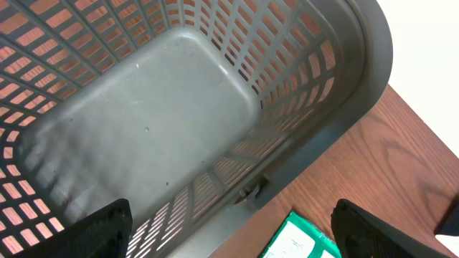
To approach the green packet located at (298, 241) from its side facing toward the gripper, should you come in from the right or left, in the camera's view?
left
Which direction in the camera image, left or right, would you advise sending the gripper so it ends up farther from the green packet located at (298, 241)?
left
